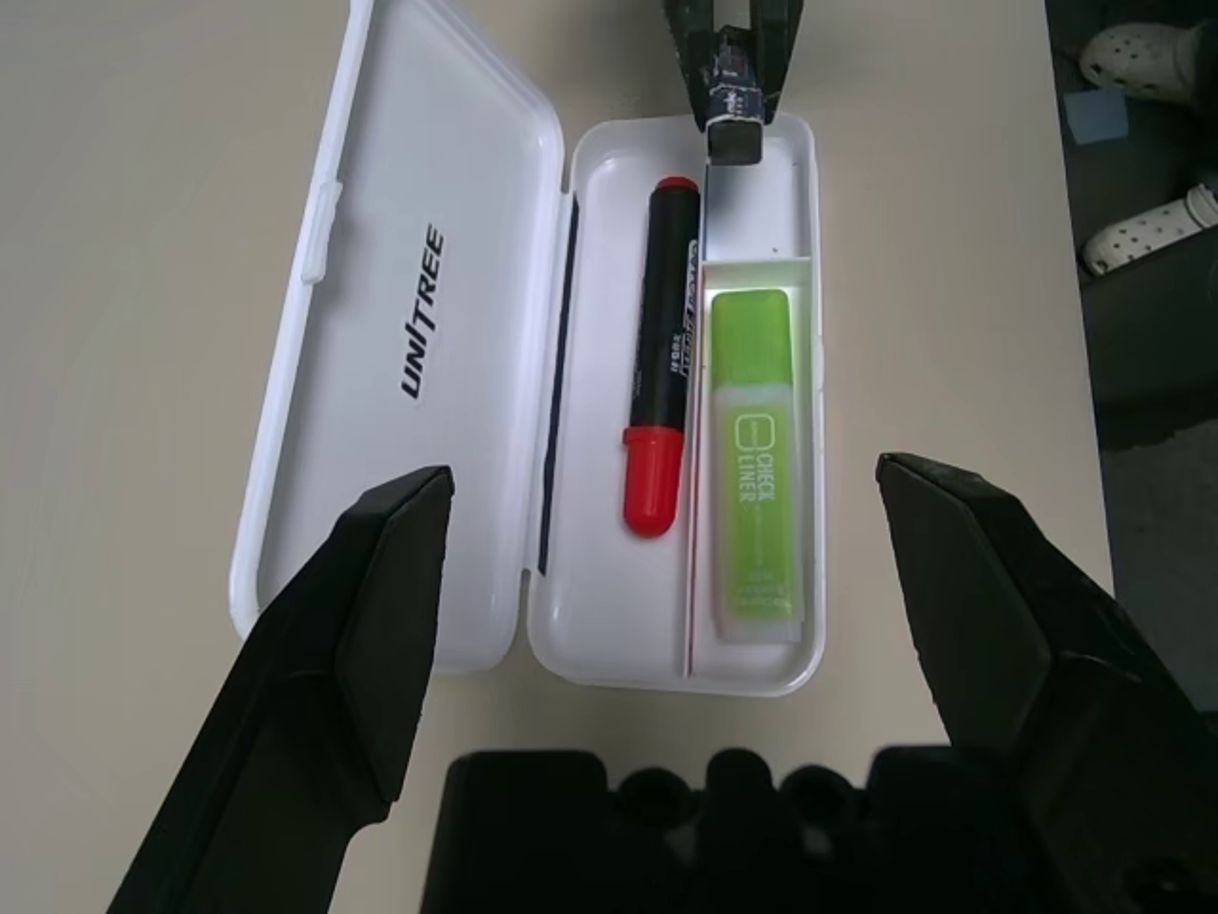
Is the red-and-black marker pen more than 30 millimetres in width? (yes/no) no
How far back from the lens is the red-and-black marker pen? 233 millimetres
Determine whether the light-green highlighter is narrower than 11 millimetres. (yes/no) no
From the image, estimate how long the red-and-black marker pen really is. 125 millimetres
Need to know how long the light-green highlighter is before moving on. 112 millimetres
